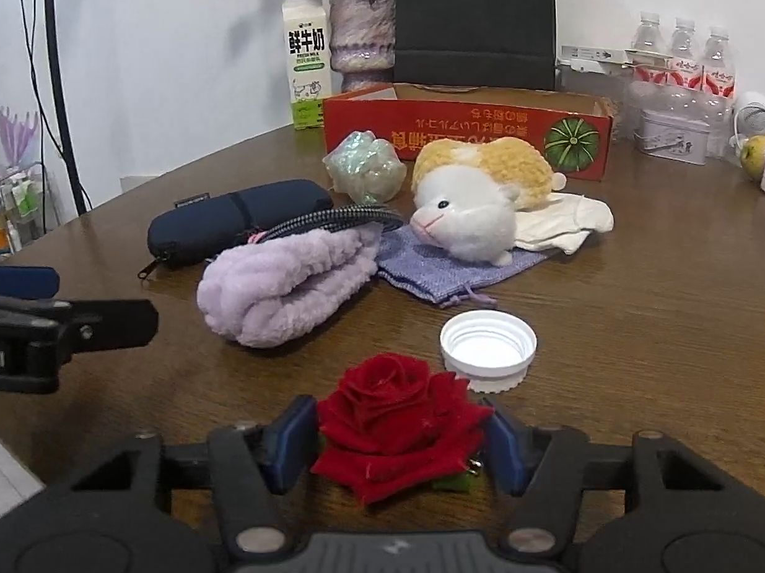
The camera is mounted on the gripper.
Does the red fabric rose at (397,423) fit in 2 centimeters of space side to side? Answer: no
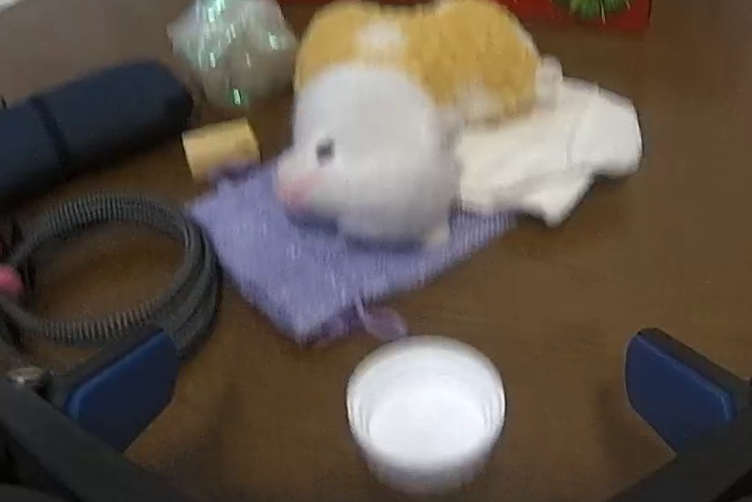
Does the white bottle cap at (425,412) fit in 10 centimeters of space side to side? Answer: yes
